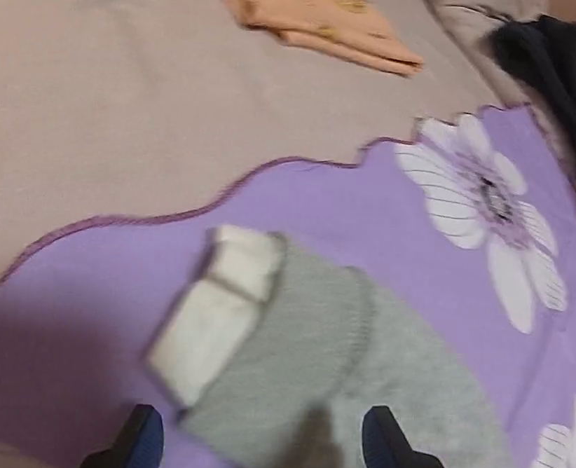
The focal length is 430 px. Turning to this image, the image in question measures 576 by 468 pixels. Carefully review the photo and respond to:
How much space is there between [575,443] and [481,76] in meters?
0.513

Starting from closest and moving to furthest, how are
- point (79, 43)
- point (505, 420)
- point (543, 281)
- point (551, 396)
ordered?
point (79, 43)
point (505, 420)
point (551, 396)
point (543, 281)

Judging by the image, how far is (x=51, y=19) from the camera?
0.176 meters

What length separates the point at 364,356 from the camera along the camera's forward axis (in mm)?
147

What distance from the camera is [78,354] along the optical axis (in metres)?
0.114

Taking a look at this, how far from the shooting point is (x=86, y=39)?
0.599ft

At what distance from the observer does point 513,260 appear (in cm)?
32.8

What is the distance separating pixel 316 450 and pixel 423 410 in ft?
0.162

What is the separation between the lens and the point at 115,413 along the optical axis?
0.112 m

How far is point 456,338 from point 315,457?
136 mm

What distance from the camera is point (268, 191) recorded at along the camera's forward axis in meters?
0.196

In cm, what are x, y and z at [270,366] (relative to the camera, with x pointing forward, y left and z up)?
(13.1, 0.5, -4.1)

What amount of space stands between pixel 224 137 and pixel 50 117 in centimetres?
8.1

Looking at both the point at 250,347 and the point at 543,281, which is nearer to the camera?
the point at 250,347

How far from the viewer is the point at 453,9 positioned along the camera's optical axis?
58.1 centimetres

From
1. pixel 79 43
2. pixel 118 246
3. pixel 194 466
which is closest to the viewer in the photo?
pixel 194 466

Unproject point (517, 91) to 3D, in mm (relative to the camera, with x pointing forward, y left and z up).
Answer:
(554, -338, 225)

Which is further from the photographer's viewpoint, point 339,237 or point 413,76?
point 413,76

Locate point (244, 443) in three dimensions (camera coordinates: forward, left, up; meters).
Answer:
(0.121, 0.013, -0.064)

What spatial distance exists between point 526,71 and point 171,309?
618 millimetres

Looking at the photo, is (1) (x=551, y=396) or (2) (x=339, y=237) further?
(1) (x=551, y=396)

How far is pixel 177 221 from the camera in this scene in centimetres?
16.0

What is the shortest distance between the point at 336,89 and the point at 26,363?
0.252m
